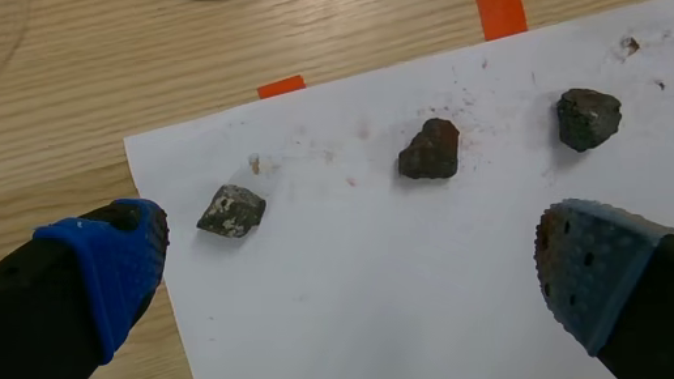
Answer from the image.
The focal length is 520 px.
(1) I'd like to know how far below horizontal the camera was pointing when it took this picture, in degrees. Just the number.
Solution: 83
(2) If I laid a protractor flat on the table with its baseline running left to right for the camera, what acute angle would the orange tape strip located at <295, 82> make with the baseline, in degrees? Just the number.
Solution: 19
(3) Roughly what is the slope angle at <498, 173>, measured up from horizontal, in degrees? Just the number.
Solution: 0
